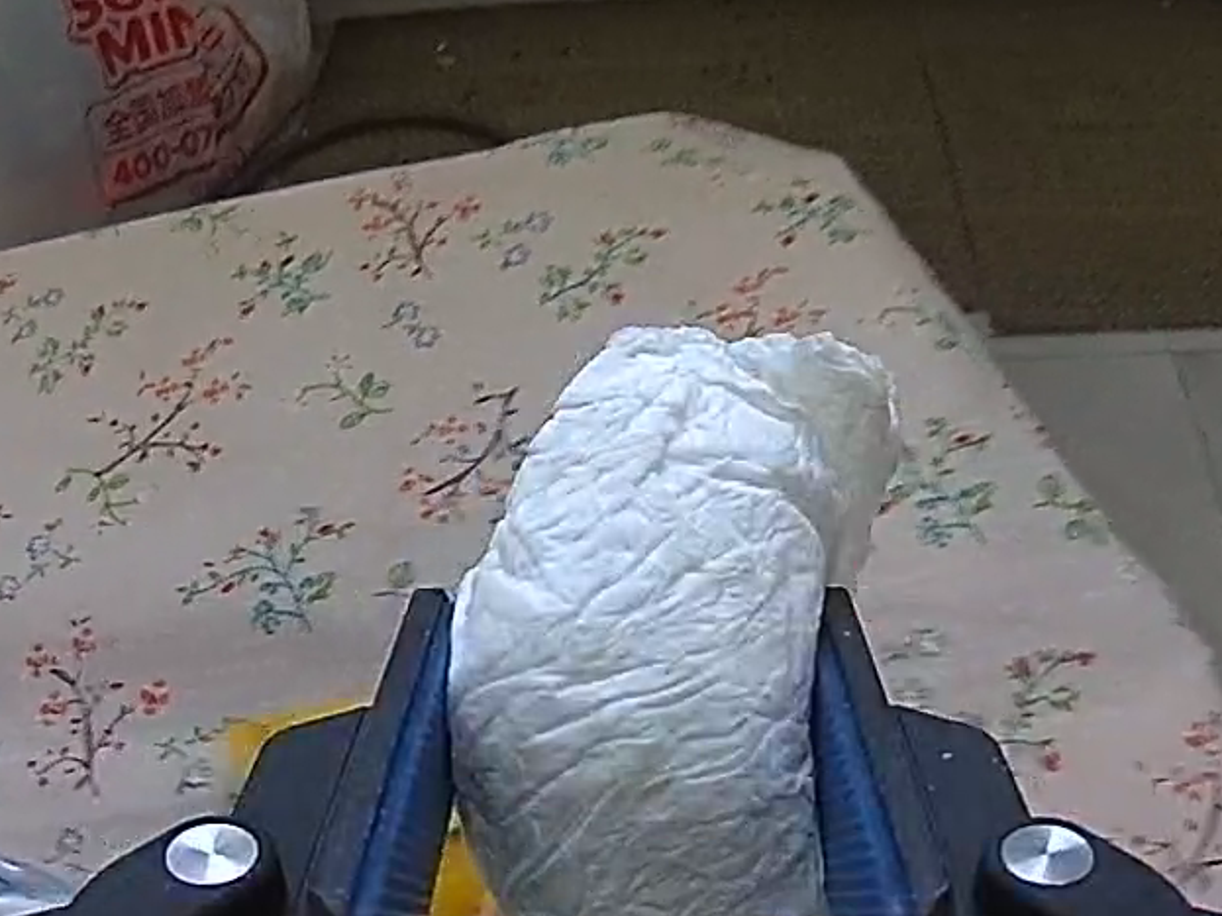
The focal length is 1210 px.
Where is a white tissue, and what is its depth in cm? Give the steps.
Position in the image: (642, 605)
Opposite edges: (457, 612), (811, 668)
Apparent size = √((811 - 457)² + (668 - 612)²) = 358 px
Real size ≈ 3.2 cm
Distance = focal length × real size / apparent size = 1210 × 3.2 / 358 = 10.8 cm
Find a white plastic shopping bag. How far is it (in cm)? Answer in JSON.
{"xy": [108, 28], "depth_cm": 73.9}
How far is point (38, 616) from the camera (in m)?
0.351
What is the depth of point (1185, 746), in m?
0.298
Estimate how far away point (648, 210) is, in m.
0.456
